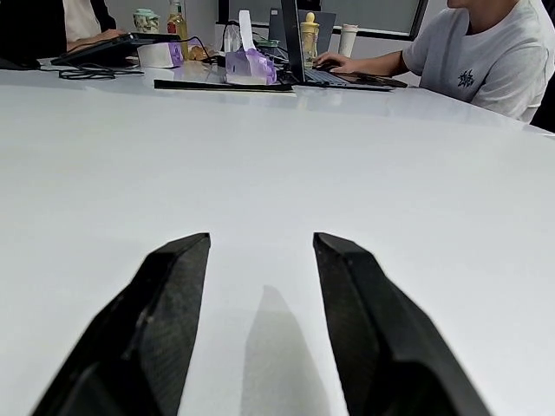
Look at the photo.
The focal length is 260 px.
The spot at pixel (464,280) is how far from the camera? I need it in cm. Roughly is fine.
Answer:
14 centimeters
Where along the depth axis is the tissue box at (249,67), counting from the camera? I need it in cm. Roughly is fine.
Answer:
54 centimeters
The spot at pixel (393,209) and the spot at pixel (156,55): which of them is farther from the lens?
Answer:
The spot at pixel (156,55)
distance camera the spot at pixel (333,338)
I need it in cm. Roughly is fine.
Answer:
8 centimeters
